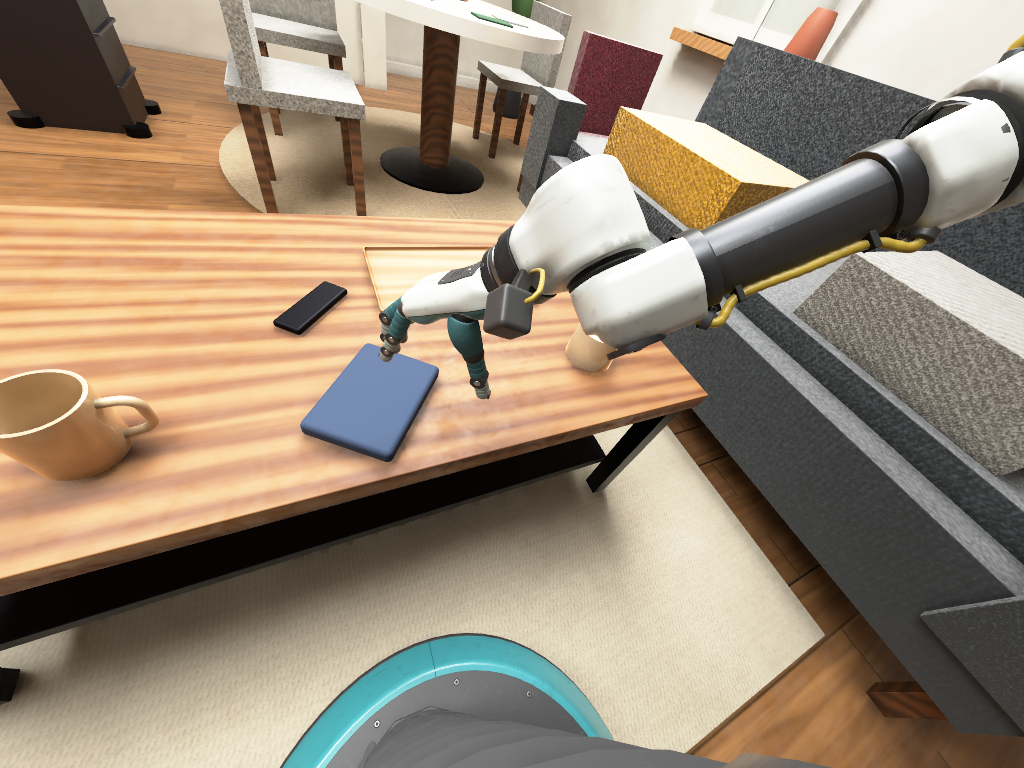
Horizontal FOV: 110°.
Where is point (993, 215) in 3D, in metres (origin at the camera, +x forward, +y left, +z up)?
(1.140, -1.521, 0.532)

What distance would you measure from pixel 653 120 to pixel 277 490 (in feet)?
5.380

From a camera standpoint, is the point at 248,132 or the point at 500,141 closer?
the point at 248,132

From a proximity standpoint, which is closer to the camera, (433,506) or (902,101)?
(433,506)

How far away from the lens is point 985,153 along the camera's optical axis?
18.3 centimetres

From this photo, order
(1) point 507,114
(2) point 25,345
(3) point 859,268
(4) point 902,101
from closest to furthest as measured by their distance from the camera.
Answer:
(2) point 25,345 < (3) point 859,268 < (4) point 902,101 < (1) point 507,114

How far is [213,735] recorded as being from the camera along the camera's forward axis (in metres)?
0.600

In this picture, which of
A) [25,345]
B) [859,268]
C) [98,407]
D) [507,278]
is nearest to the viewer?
[507,278]

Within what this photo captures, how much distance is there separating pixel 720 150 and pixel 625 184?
1395 millimetres

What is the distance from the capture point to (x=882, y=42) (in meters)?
1.649

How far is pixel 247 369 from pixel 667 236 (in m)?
1.257

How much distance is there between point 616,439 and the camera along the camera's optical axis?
120.7cm

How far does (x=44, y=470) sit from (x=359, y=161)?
5.113 feet

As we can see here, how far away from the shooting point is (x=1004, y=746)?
0.881m

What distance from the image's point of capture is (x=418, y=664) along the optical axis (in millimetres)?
554

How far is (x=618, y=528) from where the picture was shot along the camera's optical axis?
1.003 metres

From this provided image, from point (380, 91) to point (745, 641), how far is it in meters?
4.251

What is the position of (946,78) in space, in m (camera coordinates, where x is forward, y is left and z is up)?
(1.504, -1.811, 1.273)

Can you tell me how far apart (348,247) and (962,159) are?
864 millimetres

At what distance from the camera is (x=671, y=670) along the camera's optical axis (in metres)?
0.812

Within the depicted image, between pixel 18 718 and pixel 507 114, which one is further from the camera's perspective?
pixel 507 114

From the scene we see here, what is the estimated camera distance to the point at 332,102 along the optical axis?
1.337 metres

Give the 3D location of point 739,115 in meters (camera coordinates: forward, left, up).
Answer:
(1.748, -1.102, 1.300)
